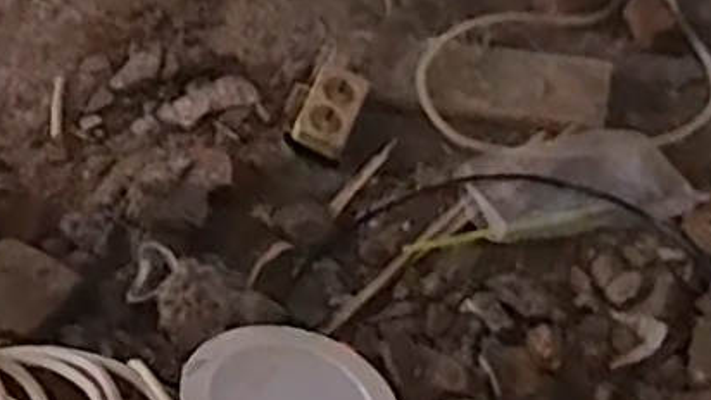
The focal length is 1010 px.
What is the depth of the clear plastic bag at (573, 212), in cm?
103.6
